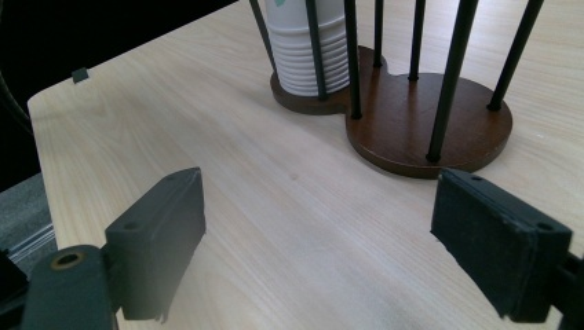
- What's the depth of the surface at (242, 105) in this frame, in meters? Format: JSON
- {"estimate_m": 0.284}
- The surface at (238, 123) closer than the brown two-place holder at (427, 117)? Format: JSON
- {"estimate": false}
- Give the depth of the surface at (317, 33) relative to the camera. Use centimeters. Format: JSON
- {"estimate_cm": 20.6}
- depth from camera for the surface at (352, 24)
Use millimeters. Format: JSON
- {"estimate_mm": 175}
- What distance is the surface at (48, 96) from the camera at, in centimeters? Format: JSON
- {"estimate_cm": 40.0}
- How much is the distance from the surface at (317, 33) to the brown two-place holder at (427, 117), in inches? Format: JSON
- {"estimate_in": 3.8}
